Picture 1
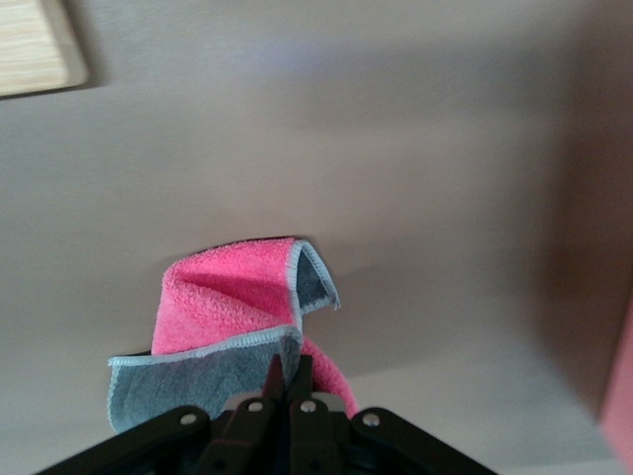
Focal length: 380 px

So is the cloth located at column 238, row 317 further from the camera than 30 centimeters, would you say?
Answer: No
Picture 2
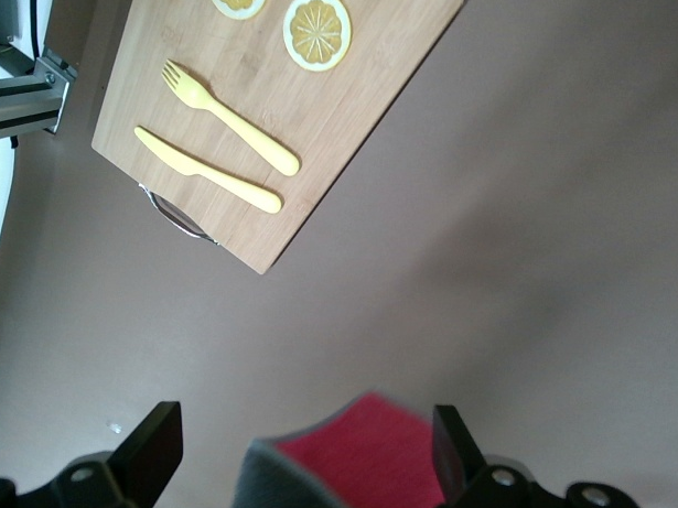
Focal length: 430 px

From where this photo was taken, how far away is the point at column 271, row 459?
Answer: Roughly 20.5 centimeters.
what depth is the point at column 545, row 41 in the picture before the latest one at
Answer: It's about 16.8 centimeters away.
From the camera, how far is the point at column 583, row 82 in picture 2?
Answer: About 32.9 centimeters.
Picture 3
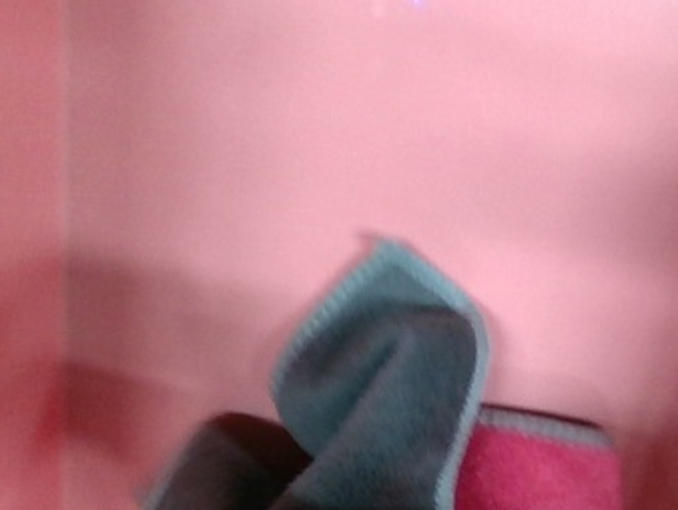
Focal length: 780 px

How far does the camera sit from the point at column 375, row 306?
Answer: 23.9 centimeters.
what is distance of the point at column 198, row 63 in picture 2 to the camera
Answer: Looks like 39.1 centimeters.
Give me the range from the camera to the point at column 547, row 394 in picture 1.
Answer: 27.0 centimeters or so.
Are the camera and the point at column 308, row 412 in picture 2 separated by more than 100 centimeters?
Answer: No
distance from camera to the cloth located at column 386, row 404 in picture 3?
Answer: 21.0 centimeters.
